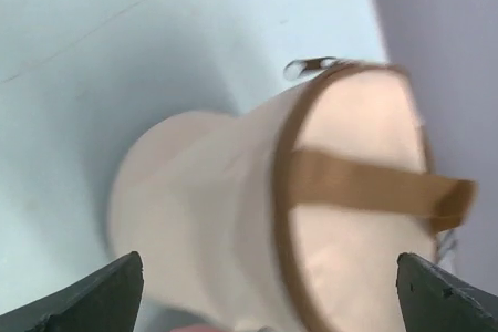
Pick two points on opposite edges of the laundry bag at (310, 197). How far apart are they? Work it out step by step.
True span ≈ 20.7 cm
Opposite edges: (146, 133), (435, 246)
Apparent span = √((435 − 146)² + (246 − 133)²) = 310 px
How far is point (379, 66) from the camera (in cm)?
24.9
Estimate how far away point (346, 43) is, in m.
0.46
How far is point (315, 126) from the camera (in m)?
0.21
